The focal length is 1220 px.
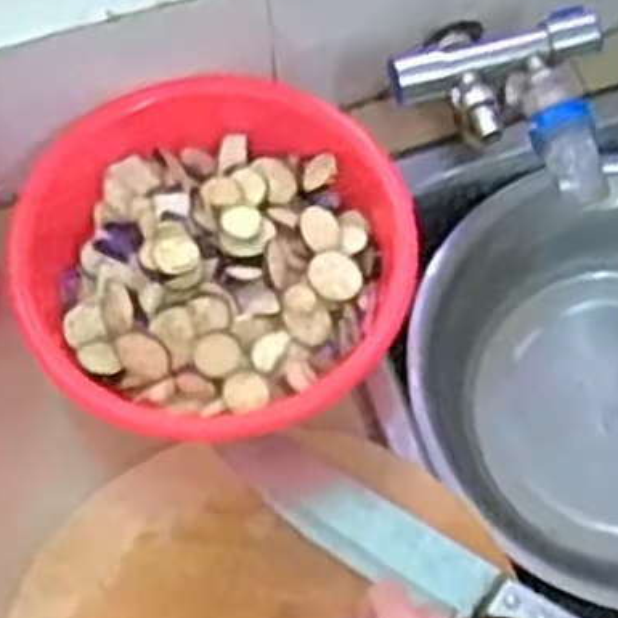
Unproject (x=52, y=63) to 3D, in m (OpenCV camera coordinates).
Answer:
(-0.152, -0.145, 0.737)

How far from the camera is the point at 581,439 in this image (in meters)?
0.862

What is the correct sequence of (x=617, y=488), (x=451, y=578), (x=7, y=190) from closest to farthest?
1. (x=451, y=578)
2. (x=7, y=190)
3. (x=617, y=488)

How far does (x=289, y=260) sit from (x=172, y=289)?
0.235 ft

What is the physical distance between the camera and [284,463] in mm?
706

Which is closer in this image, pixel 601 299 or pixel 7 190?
pixel 7 190

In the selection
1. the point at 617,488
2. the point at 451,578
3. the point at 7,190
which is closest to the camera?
the point at 451,578

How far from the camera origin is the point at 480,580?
2.161 feet

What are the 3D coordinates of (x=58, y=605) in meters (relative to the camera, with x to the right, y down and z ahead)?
(-0.139, 0.166, 0.681)

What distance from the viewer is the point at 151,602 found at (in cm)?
69.0

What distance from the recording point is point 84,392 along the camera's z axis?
2.167ft

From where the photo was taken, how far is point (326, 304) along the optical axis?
698mm

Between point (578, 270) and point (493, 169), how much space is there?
13.6 cm

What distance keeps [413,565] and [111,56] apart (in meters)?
0.353

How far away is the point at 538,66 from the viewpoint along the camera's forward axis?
0.701 metres

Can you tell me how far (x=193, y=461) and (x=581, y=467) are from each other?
30.4 cm

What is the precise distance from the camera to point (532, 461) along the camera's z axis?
869 mm

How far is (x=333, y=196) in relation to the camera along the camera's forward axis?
736mm

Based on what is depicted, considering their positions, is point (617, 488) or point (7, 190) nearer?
point (7, 190)

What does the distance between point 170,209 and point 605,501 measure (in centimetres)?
37.0

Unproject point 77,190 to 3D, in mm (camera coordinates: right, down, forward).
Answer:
(-138, -71, 742)

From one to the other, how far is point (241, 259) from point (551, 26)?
0.225m
